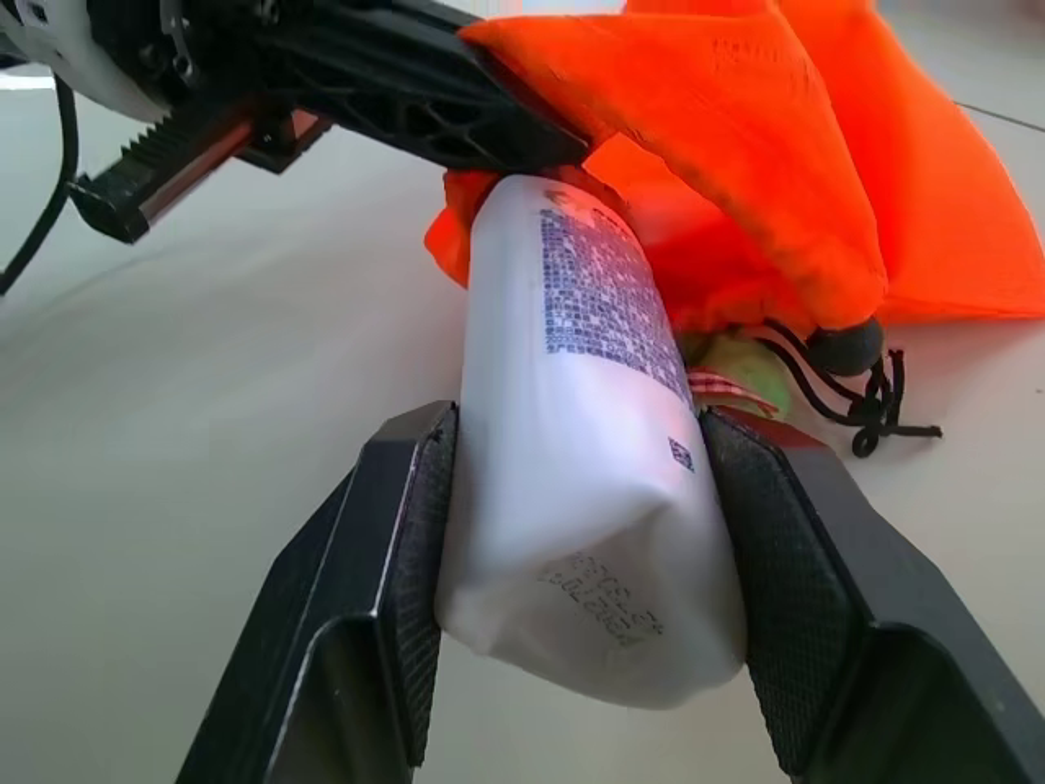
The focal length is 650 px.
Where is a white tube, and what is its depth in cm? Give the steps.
Position in the image: (572, 376)
Endpoints: (459, 429), (708, 454)
Size in pixels = sqrt((708 - 459)**2 + (454 - 429)**2) = 250 px
True size ~ 3.3 cm
Depth = focal length * true size / size in pixels = 650 * 3.3 / 250 = 8.6 cm
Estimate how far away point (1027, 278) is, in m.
0.184
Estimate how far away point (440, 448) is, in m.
0.084
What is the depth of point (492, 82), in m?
0.120
